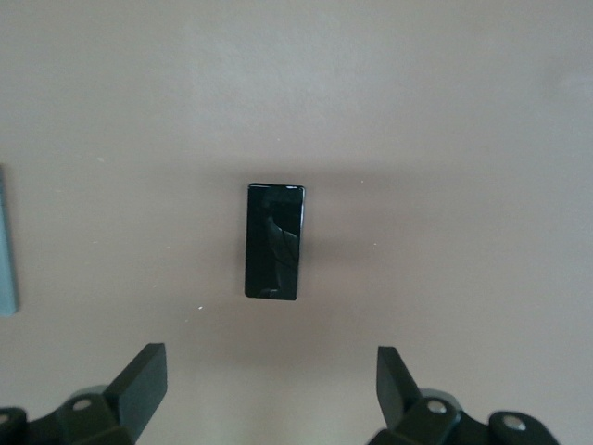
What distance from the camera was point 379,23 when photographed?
411mm

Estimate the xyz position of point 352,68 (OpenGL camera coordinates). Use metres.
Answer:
(0.064, 0.185, -0.424)

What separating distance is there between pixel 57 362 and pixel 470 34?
2.331ft

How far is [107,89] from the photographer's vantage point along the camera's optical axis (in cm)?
42.6

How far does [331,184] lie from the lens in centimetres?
46.1

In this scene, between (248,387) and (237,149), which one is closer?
(237,149)

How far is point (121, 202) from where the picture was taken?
1.519 ft

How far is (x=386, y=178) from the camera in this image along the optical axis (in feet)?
1.51

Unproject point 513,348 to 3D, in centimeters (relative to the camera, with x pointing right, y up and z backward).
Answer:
(32.1, -18.5, -53.1)

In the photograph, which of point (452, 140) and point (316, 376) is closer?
point (452, 140)

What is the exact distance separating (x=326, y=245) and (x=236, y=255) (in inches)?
4.81

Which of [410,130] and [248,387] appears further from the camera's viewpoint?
[248,387]

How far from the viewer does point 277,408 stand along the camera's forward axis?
0.55m

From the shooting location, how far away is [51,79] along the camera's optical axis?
422mm

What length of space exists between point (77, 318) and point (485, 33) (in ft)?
2.13

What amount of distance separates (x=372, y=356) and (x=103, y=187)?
44.0cm

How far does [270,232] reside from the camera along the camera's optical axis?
46.4cm

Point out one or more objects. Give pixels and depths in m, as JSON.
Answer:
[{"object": "phone", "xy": [275, 241], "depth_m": 0.467}]
